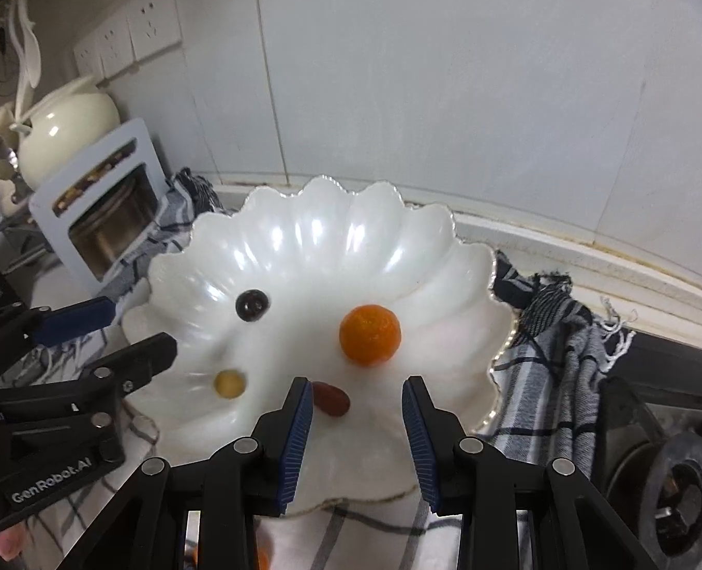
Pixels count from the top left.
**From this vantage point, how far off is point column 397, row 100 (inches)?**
approximately 9.4 inches

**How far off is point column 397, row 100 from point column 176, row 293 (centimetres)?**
approximately 25.0 centimetres

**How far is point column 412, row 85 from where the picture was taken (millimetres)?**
approximately 225 millimetres

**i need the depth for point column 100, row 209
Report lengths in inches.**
approximately 11.3 inches

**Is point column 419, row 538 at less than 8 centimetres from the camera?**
nope

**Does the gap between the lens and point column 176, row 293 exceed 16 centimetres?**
yep

